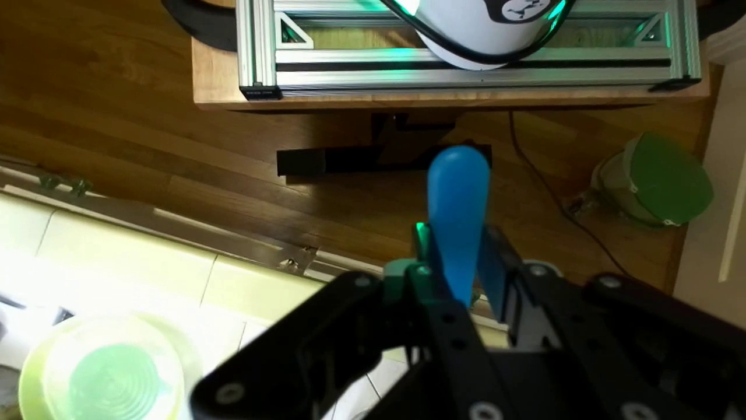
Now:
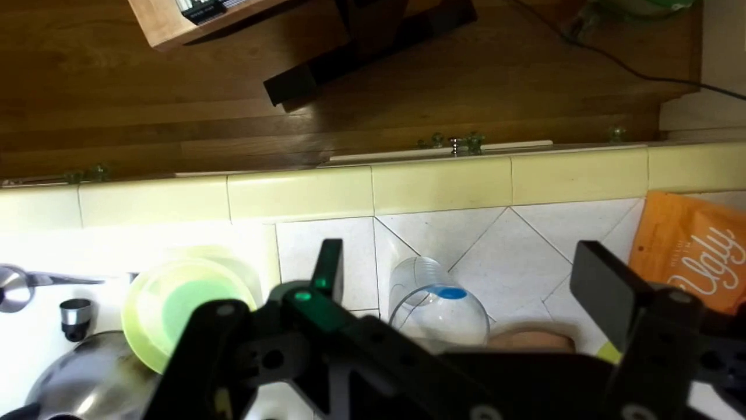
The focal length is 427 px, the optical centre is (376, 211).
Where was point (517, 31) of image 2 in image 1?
[523, 190]
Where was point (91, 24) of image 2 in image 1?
[138, 41]
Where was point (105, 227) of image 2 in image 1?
[60, 263]
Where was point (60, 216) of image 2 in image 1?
[17, 235]
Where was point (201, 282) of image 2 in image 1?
[135, 348]
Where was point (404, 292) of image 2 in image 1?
out of view
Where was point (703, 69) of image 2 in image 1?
[676, 284]
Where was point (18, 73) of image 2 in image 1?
[45, 56]
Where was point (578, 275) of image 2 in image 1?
on the gripper
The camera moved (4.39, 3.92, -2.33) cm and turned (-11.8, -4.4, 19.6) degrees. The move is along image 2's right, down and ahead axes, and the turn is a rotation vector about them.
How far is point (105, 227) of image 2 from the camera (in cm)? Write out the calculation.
Same point in image 1: (60, 263)
Lens distortion: small
Corrected for the turn = (60, 263) rotated by (11.8, 4.4, -19.6) degrees = (133, 266)
Parallax in y = 266 - 227 = 39 px
Pixels from centre = 266 - 211 = 55 px
Depth = (focal length * move down - pixels from centre * move ahead) / parallax = (427 * 3.92 - 55 * (-2.33)) / 39 = (1673.84 - (-128.15)) / 39 = 1801.99 / 39 = 46.2 cm
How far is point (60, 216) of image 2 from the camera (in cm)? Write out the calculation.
Same point in image 1: (17, 235)
Lens distortion: small
Corrected for the turn = (17, 235) rotated by (11.8, 4.4, -19.6) degrees = (87, 255)
Parallax in y = 255 - 216 = 39 px
Pixels from centre = 255 - 211 = 44 px
Depth = (focal length * move down - pixels from centre * move ahead) / parallax = (427 * 3.92 - 44 * (-2.33)) / 39 = (1673.84 - (-102.52)) / 39 = 1776.36 / 39 = 45.5 cm
